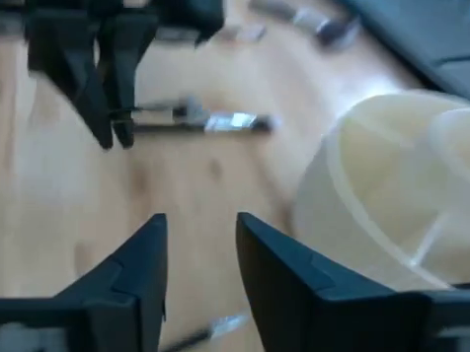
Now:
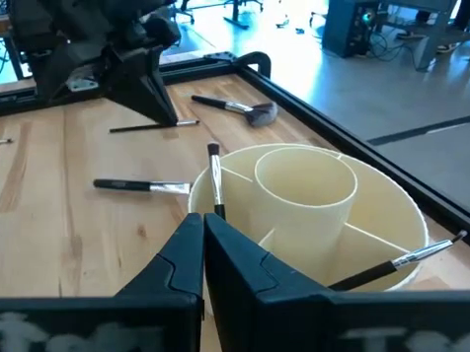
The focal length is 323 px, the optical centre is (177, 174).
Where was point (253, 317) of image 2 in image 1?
on the gripper
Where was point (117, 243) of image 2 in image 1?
[189, 181]
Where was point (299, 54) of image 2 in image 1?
out of view
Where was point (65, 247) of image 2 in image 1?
[128, 181]
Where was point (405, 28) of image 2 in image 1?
out of view
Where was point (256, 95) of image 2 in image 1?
[324, 7]
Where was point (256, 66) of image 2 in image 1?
out of view
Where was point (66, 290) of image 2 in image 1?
hidden
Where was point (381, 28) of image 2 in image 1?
out of view
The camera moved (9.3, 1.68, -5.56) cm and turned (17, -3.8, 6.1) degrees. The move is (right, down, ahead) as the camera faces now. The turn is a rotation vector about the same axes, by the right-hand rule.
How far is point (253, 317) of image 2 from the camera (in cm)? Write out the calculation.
In image 1: it moves with the camera, so can't triangulate
Depth by eye ~ 6.1 cm
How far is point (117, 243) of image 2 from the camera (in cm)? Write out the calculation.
In image 1: (189, 181)
Lens distortion: small
With the camera's turn undone = (189, 181) rotated by (-17, 3.8, -6.1) degrees = (218, 278)
Shift in x = 218 - 117 = 101 px
Pixels from centre = 218 - 177 = 41 px
Depth = (focal length * move right - pixels from centre * move ahead) / shift = (323 * 9.3 - 41 * (-5.56)) / 101 = (3003.9 - (-227.96)) / 101 = 3231.86 / 101 = 32.0 cm
